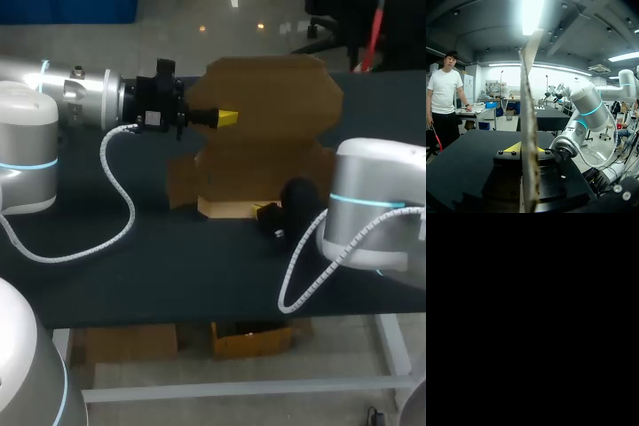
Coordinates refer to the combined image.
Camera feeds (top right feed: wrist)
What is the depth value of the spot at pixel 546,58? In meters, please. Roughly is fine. About 4.19 m
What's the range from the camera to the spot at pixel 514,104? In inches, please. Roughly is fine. About 164 in
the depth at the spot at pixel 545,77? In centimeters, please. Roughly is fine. About 474 cm
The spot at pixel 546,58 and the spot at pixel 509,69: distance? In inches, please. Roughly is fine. About 77 in
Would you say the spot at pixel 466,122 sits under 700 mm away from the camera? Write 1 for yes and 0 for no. 0
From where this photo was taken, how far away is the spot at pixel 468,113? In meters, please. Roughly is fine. About 1.11 m
